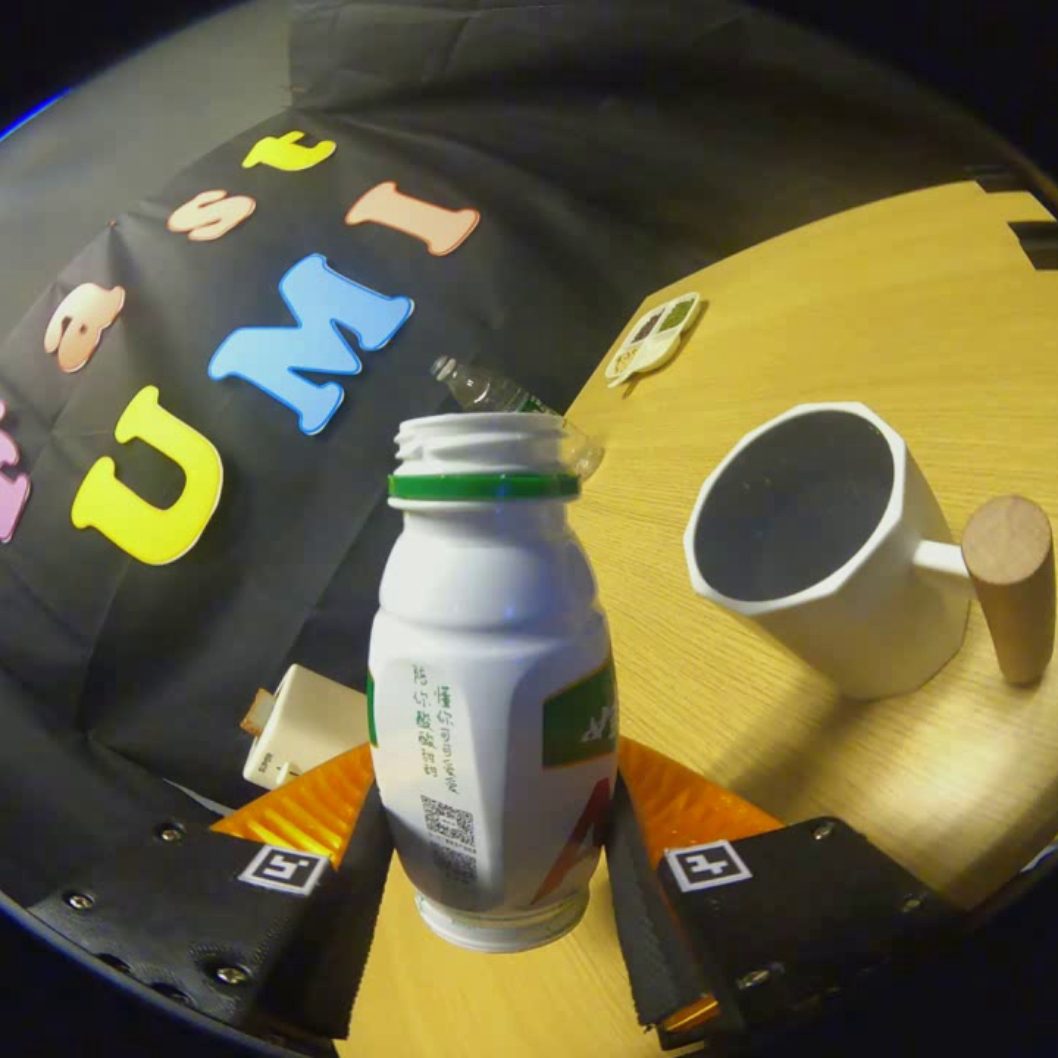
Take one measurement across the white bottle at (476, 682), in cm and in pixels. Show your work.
True span ≈ 4.9 cm
Edges: (369, 682), (613, 682)
Apparent span = 613 − 369 = 244 px
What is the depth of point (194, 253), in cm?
68.3
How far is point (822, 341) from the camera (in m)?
0.335
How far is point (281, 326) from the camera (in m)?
0.748
